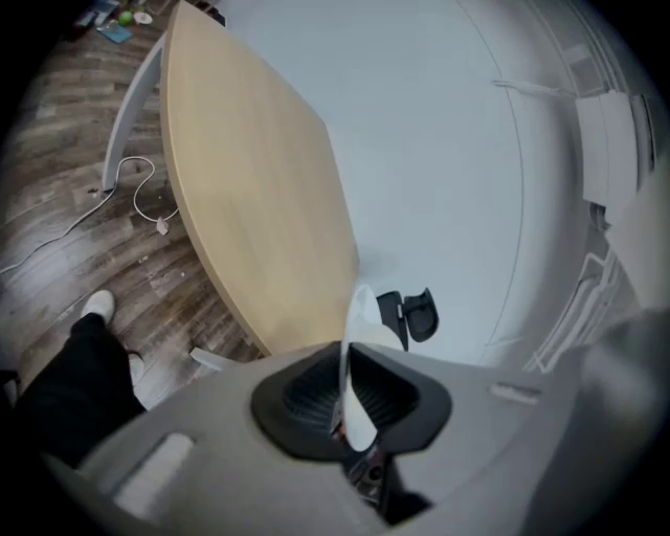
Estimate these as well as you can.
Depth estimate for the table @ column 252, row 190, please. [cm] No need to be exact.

Its depth is about 25 cm.

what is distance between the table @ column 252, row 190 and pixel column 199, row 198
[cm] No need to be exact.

11 cm or so.

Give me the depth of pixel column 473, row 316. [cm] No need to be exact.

Roughly 126 cm.

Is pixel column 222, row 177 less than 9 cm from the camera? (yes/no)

no

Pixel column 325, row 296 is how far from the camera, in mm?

Pixel column 325, row 296 sits about 495 mm away.

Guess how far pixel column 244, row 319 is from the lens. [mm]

I'd estimate 208 mm.

